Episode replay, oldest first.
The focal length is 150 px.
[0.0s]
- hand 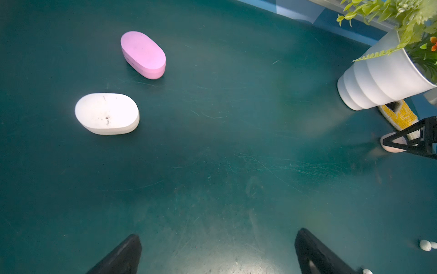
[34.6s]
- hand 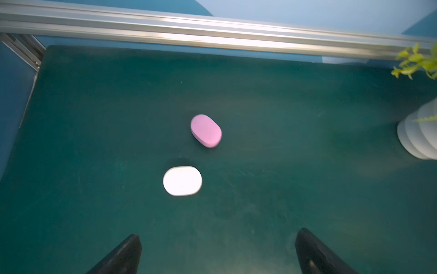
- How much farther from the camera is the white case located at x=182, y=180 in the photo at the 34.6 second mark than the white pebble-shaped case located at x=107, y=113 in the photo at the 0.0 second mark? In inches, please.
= 2.9
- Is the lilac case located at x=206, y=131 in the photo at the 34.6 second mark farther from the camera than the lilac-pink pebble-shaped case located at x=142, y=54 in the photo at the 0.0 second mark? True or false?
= True
